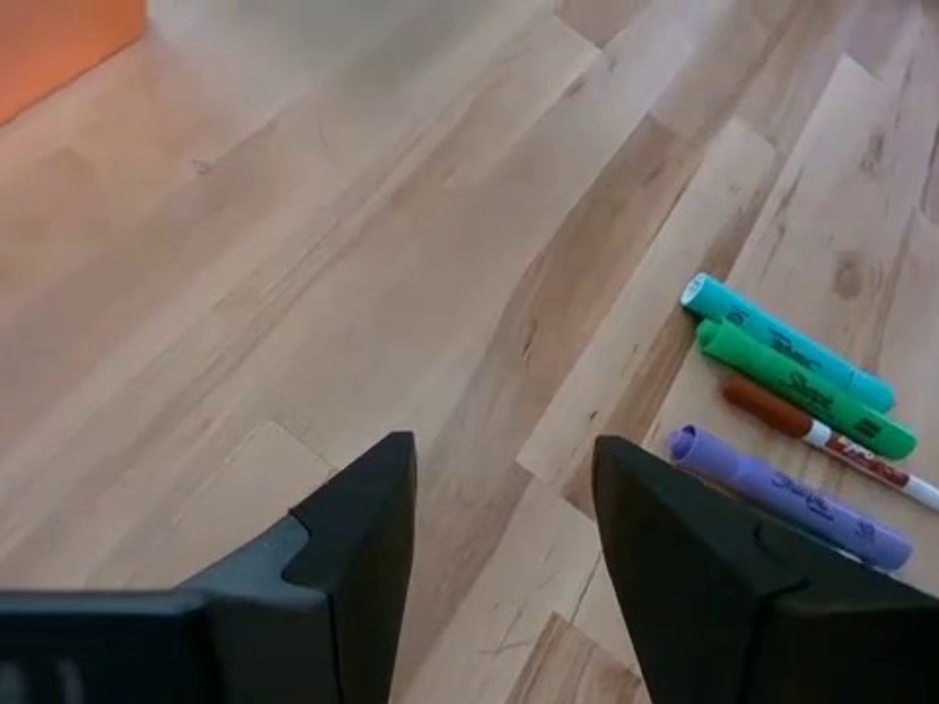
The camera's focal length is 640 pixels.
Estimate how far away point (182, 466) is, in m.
0.22
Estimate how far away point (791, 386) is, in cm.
30.7
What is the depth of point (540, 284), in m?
0.30
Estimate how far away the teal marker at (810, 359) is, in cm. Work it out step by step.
Real size ≈ 12.2 cm
Edges: (687, 285), (891, 408)
Apparent size = √((891 − 687)² + (408 − 285)²) = 238 px
Distance = focal length × real size ÷ apparent size = 640 × 12.2 ÷ 238 = 32.8 cm
